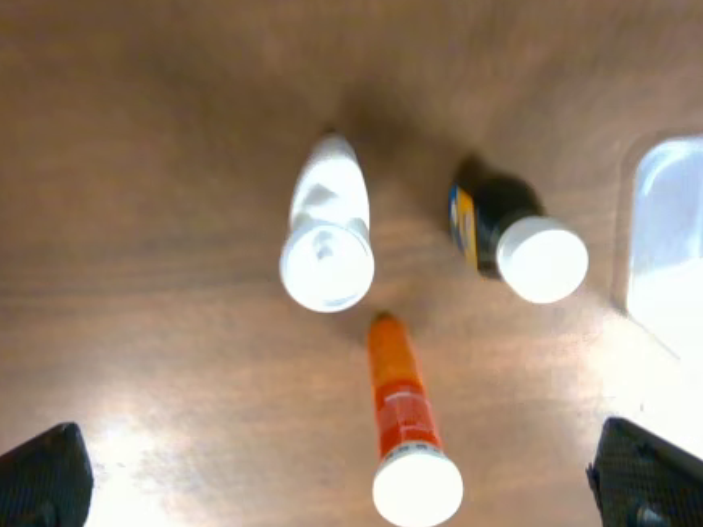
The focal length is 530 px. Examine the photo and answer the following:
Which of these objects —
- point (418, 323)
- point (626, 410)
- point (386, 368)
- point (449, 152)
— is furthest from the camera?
point (626, 410)

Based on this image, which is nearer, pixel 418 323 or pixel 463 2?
pixel 463 2

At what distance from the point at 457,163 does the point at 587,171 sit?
75mm

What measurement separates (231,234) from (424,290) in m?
0.120

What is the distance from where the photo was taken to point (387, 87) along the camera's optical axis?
0.282 m

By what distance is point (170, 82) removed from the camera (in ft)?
0.919

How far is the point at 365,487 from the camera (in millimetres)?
363

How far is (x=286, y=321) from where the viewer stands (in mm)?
323

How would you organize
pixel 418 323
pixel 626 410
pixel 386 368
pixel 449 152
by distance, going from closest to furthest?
pixel 386 368, pixel 449 152, pixel 418 323, pixel 626 410

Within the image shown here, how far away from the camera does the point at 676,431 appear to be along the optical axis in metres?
0.353

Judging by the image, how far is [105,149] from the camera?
11.44 inches

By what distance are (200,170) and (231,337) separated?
4.11 inches

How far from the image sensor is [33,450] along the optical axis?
8.0 cm

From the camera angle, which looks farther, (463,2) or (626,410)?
(626,410)

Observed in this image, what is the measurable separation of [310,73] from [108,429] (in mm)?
263

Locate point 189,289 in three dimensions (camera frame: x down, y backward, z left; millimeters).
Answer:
(16, -316, 98)

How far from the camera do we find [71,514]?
8.9 centimetres

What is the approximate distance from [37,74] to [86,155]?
0.047m

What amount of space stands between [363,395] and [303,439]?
52 mm

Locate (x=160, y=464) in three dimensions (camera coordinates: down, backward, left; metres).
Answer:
(0.138, -0.355, 0.131)

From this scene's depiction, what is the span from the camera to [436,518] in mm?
205

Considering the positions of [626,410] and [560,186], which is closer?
[560,186]

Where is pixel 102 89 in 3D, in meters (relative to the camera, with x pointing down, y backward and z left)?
(-0.094, -0.281, 0.135)
